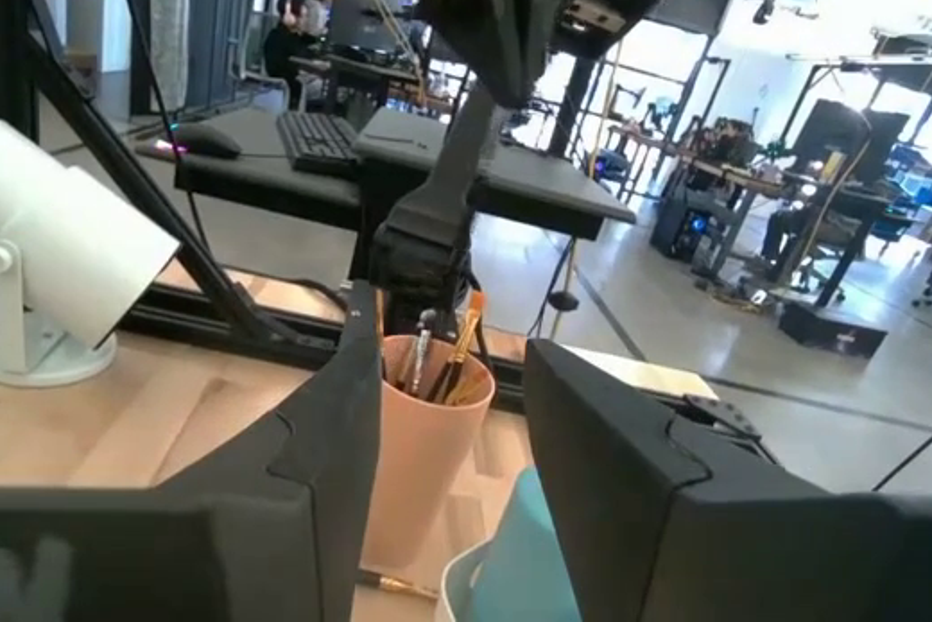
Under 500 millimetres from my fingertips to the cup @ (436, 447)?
yes
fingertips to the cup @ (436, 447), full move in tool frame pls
4 millimetres to the right, then 127 millimetres down, then 169 millimetres forward
